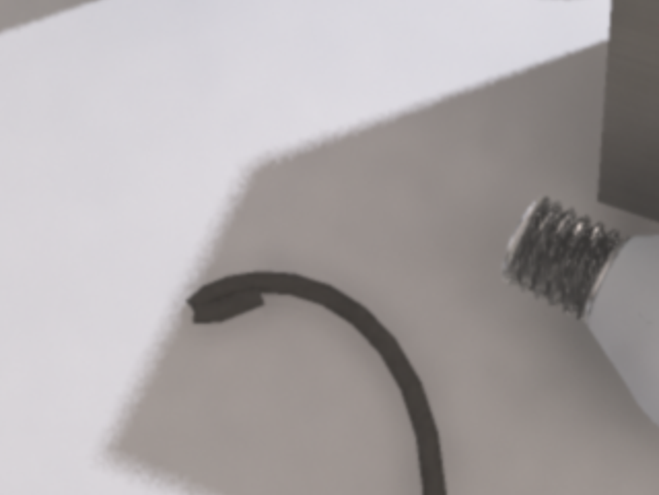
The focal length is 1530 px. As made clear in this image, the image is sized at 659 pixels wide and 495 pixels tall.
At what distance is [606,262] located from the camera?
38.0 centimetres

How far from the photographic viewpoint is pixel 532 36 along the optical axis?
456 millimetres

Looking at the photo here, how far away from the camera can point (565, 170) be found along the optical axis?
1.432 feet

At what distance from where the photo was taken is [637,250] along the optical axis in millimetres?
379

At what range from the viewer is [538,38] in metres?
0.456
